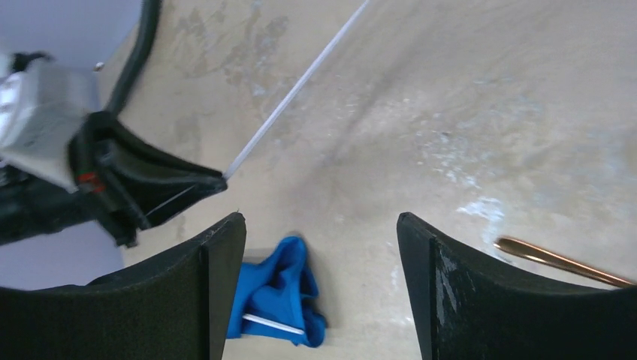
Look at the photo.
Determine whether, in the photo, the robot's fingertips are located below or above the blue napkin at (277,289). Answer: The robot's fingertips appear above the blue napkin at (277,289) in the photo.
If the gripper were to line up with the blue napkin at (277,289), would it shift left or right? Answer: Going by the photo, left.
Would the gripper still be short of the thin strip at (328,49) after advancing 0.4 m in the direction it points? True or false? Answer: false
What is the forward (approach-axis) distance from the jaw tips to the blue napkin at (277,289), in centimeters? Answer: 5.0 cm more.
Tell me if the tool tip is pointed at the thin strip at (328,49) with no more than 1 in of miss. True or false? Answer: false
